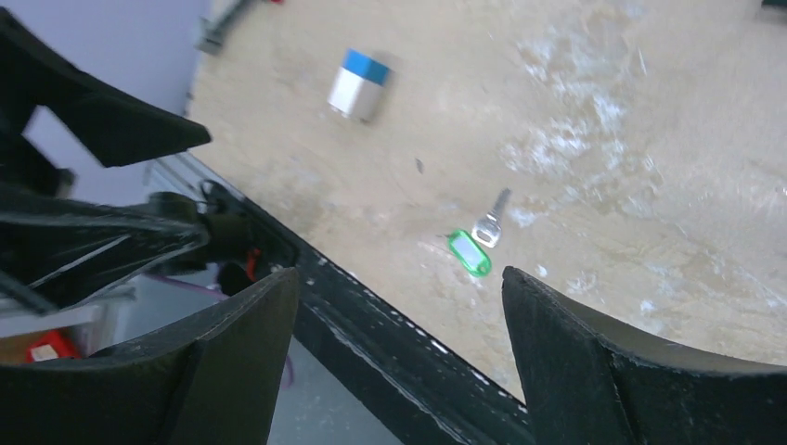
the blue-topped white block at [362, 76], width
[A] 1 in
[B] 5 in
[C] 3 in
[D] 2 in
[D]
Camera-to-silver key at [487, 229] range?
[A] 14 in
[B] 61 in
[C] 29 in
[A]
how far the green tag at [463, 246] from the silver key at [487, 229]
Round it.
1 in.
